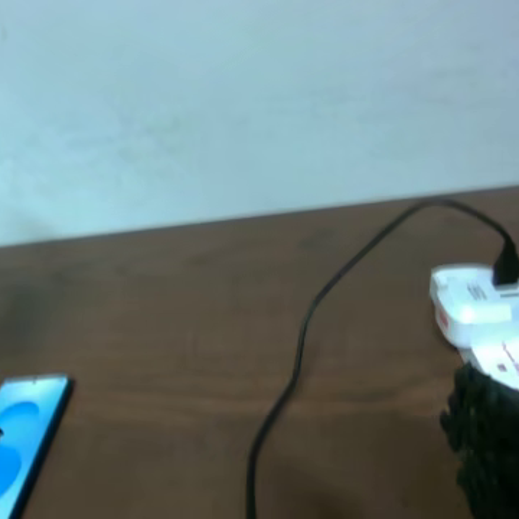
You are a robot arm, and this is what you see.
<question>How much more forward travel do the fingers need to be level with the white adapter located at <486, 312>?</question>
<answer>About 0.218 meters</answer>
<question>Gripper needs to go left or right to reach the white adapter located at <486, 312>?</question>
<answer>Right</answer>
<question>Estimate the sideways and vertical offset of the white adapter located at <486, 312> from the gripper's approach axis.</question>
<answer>0.208 meters to the right; 0.104 meters down</answer>
